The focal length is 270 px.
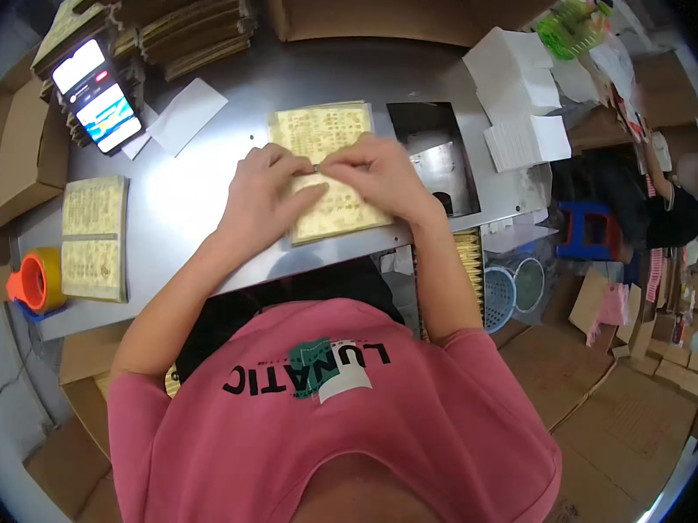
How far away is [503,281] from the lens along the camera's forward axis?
104.1cm

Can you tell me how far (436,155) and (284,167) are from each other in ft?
1.180

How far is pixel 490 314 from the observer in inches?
40.03

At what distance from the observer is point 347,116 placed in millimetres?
291

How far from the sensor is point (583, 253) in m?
1.379

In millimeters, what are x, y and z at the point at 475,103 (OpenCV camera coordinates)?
(244, -300, 406)

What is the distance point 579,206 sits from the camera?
4.464 ft

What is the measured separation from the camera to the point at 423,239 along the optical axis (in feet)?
0.940

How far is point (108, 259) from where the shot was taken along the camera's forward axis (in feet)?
0.790

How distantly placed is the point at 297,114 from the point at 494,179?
378 millimetres

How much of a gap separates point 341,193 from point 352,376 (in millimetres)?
190

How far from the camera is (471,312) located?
31.7 centimetres

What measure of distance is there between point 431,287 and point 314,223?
0.511ft

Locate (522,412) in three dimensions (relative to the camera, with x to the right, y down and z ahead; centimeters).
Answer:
(15.0, 12.8, 16.7)

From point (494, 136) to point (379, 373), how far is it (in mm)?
363

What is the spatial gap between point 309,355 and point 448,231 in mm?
209

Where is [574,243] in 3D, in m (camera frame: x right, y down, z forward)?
(1.552, -0.129, 1.359)

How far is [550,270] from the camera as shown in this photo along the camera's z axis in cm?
134.4
